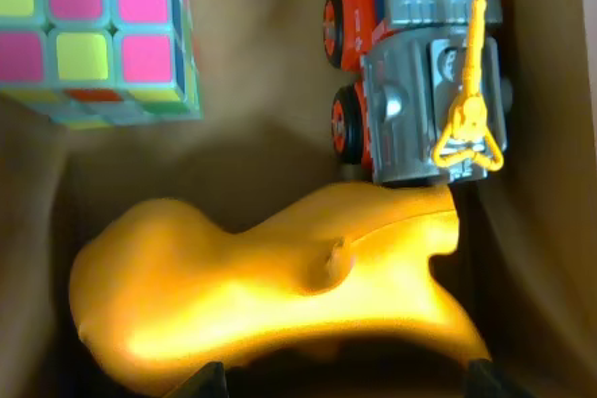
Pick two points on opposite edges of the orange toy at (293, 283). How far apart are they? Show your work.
True size ≈ 12.3 cm
Edge pixels: (72, 307), (429, 269)
Apparent size = √((429 − 72)² + (307 − 269)²) = 359 px
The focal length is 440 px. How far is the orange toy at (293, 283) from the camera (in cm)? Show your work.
Depth = focal length × true size ÷ apparent size = 440 × 12.3 ÷ 359 = 15.1 cm
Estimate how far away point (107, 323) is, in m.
0.140
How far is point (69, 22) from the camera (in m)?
0.135
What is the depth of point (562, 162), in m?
0.150
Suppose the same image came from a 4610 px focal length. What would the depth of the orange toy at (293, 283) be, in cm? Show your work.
Depth = focal length × true size ÷ apparent size = 4610 × 12.3 ÷ 359 = 157.9 cm
